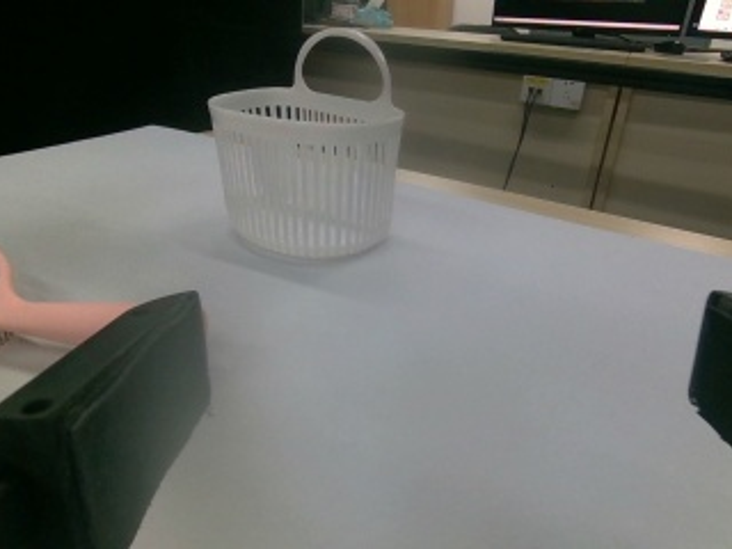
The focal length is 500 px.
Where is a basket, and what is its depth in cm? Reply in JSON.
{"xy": [307, 142], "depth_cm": 29.7}
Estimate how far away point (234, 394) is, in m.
0.227
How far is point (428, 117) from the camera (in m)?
1.616
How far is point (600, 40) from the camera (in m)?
1.548
